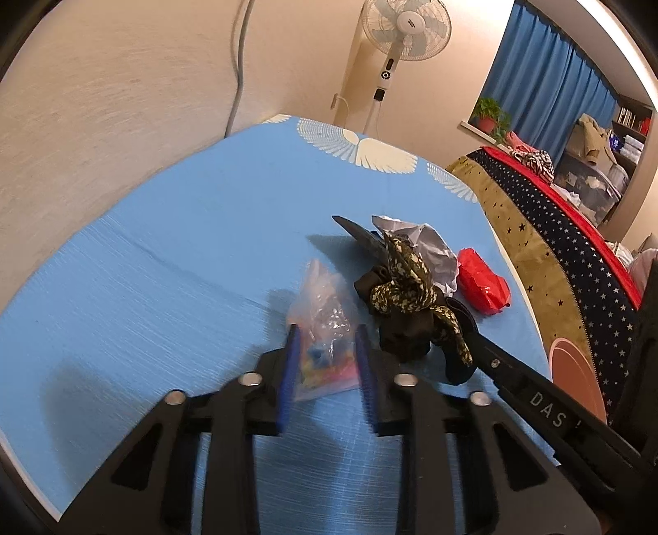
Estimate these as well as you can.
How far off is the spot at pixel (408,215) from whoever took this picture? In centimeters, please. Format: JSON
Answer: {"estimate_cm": 31.5}
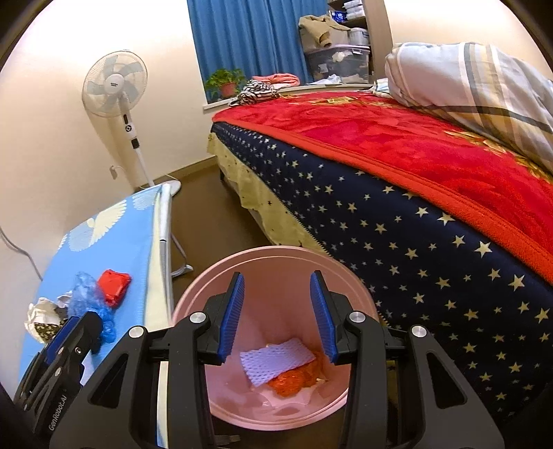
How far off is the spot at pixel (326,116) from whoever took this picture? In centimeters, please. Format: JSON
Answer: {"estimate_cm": 36.4}
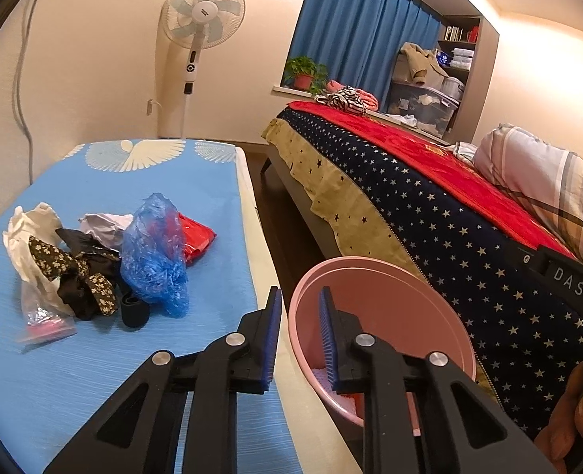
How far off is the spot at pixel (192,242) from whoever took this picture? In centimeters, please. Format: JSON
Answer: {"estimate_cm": 23.9}
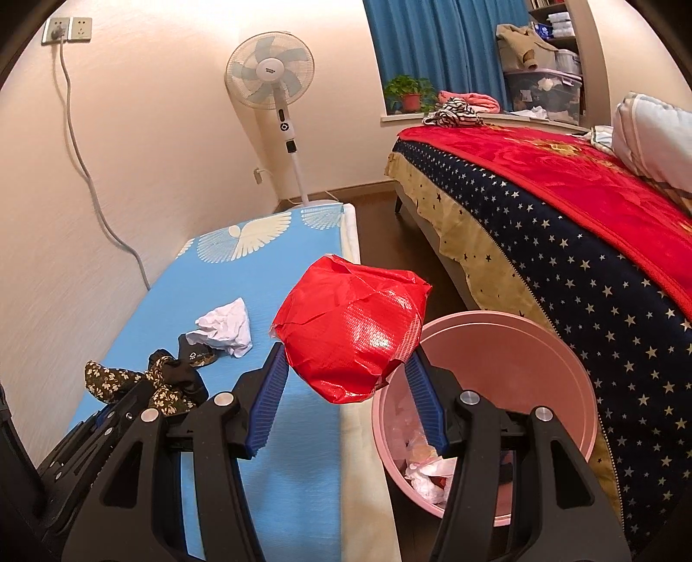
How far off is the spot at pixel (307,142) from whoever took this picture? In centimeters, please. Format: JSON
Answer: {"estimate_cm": 142.2}
